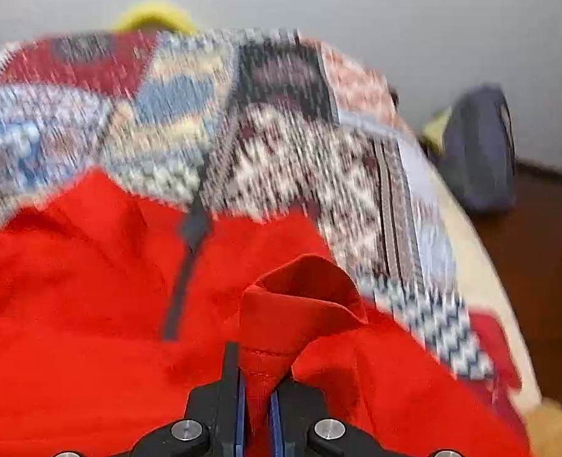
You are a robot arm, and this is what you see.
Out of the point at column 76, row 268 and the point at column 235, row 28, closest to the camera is the point at column 76, row 268.
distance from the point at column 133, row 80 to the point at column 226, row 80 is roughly 14.7 cm
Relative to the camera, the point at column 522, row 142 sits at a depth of 142.5 cm.
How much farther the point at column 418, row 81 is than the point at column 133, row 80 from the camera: 76.6 cm.
